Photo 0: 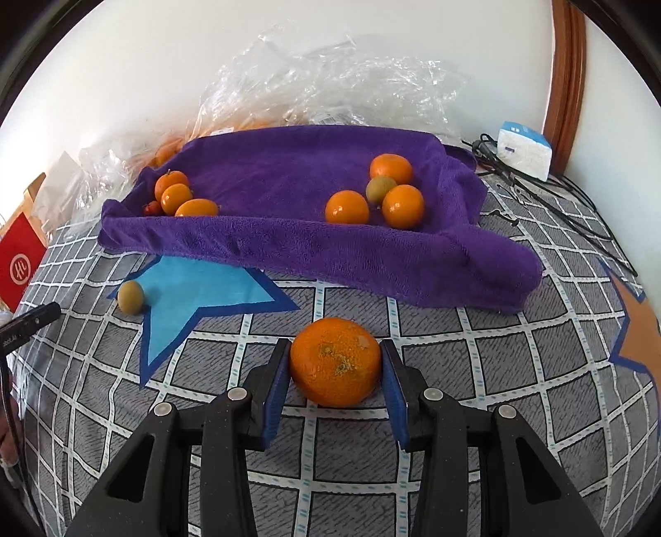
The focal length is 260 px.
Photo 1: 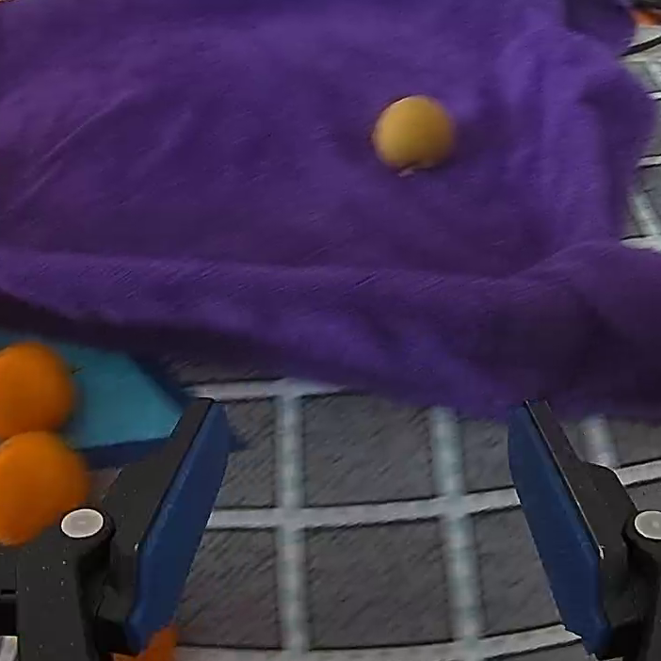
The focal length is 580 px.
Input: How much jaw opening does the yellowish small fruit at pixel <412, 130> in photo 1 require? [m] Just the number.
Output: 0.030
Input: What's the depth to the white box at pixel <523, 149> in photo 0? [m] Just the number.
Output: 0.253
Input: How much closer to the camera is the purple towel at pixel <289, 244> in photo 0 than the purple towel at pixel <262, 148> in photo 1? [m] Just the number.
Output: 0.076
